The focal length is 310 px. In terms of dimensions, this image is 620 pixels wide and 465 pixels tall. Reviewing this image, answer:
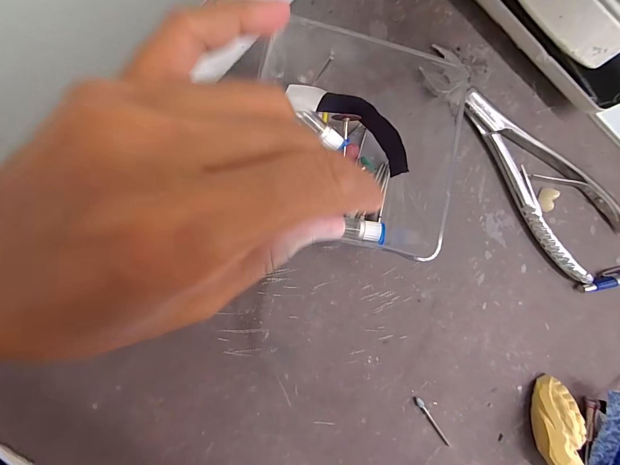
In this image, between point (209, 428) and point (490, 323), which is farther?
point (490, 323)

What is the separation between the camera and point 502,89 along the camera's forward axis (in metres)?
0.220

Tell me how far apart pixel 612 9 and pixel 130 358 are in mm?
268

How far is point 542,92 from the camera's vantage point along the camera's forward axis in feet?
0.736

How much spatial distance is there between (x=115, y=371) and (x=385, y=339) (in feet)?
0.544

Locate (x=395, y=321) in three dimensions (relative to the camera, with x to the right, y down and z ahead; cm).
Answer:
(5.7, 6.0, 20.6)

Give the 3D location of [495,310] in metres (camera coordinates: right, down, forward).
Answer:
(0.132, 0.056, 0.218)

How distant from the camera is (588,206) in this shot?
23.1 centimetres

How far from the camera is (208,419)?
18.6 centimetres

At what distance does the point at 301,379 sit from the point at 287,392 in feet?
0.039

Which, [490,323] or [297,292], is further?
[490,323]

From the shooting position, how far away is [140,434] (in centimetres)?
17.9

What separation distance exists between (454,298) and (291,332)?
0.377ft

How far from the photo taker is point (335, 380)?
199 millimetres

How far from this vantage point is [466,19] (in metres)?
0.216

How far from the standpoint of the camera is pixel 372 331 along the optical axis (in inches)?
8.03

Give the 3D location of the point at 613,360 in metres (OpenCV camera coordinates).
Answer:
(0.234, 0.099, 0.237)

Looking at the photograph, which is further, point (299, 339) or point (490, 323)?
point (490, 323)

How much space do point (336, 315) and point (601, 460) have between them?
0.236m

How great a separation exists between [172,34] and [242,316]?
0.147 metres

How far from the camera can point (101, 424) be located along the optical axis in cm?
17.6
